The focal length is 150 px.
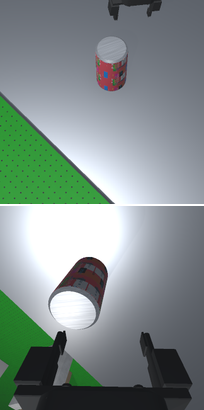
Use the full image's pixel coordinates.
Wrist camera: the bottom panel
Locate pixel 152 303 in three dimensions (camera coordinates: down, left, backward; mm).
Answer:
(-9, -102, -310)

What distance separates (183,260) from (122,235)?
11.0cm

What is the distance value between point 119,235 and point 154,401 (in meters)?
0.240

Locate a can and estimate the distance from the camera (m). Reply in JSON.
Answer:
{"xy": [80, 294], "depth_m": 0.175}

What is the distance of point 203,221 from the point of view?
0.728ft

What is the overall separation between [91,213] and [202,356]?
399 mm

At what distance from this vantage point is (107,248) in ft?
0.853

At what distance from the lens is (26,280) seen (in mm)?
315

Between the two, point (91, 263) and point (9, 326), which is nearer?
point (91, 263)

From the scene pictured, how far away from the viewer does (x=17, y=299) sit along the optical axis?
1.140 feet

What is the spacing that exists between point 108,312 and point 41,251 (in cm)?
17.8

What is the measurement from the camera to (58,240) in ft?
0.861

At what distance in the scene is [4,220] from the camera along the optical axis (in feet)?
0.836

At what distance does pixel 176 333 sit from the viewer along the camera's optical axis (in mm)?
347

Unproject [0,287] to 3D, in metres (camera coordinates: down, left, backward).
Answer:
(-0.043, 0.221, -0.335)

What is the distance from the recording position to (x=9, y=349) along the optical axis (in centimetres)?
203.5

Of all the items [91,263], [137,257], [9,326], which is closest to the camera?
[91,263]
